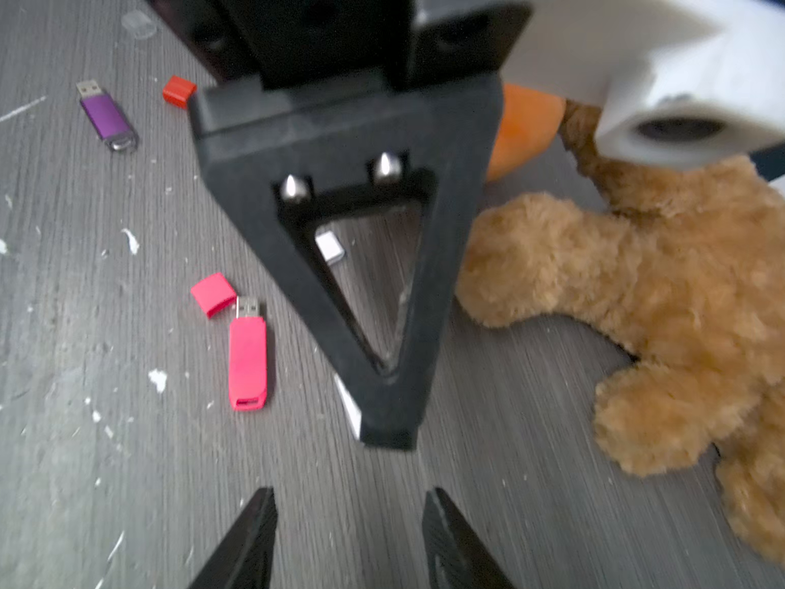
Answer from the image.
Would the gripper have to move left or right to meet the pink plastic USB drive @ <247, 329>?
left
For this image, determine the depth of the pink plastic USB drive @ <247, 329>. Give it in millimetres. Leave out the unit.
178
